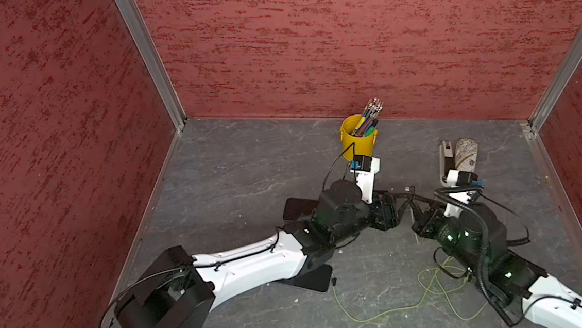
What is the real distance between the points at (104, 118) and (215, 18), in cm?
37.3
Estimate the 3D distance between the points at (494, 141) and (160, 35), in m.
1.046
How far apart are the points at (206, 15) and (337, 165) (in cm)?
54.5
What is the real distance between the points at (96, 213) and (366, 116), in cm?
70.5
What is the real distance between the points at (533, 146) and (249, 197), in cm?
91.5
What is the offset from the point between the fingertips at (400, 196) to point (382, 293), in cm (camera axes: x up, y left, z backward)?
-23.7, 3.0, -7.9
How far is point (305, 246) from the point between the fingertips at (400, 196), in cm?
27.4
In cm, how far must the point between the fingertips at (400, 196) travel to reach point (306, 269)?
27.5
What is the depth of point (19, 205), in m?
0.649
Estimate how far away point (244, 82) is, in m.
1.159
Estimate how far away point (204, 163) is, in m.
1.125
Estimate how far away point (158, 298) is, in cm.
47.4
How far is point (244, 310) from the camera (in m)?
0.854
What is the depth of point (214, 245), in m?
0.957
